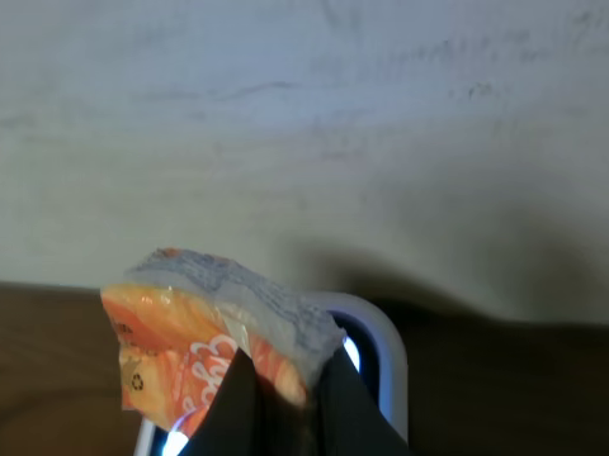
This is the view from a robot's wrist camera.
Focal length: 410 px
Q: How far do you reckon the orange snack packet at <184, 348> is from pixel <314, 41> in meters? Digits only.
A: 0.105
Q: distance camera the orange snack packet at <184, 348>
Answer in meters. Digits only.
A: 0.108
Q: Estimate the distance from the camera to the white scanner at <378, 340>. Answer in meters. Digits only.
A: 0.132
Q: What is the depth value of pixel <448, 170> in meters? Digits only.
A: 0.161
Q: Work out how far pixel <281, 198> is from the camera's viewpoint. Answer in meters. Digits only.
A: 0.190
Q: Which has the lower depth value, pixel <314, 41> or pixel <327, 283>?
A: pixel <314, 41>
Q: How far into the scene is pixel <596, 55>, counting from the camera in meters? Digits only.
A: 0.123
